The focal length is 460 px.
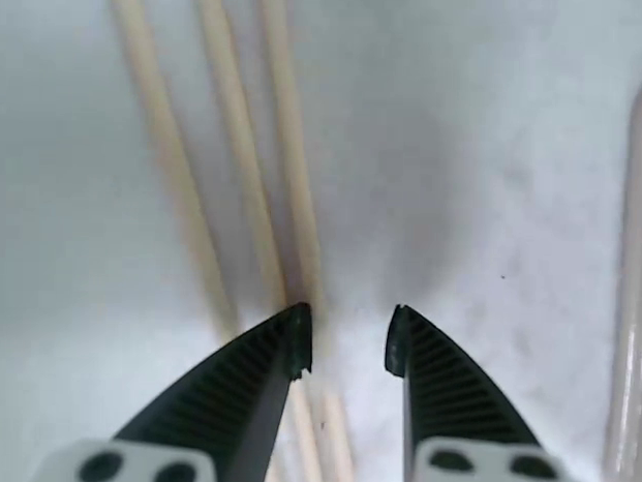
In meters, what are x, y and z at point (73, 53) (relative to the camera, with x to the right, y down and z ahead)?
(-0.059, -0.045, 0.113)

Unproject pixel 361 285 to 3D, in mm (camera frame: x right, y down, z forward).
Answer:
(12, 13, 135)

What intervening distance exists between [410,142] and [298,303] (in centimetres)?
5.5

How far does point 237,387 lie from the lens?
98 millimetres

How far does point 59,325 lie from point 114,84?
66 mm

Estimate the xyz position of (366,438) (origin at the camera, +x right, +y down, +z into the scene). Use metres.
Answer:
(0.014, 0.062, 0.147)

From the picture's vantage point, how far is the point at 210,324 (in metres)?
0.133

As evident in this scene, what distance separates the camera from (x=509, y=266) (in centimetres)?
13.8

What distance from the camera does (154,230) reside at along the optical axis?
0.125 m

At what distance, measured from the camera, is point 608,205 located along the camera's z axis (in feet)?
0.449

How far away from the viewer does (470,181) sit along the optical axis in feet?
0.430

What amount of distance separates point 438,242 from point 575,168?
0.045 metres

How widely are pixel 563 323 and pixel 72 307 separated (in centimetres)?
14.4

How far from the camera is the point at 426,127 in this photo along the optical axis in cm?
12.6

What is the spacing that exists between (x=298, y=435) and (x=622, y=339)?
10.7 centimetres

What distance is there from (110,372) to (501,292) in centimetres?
11.6

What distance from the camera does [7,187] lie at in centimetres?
11.9

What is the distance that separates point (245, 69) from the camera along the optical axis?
118 millimetres
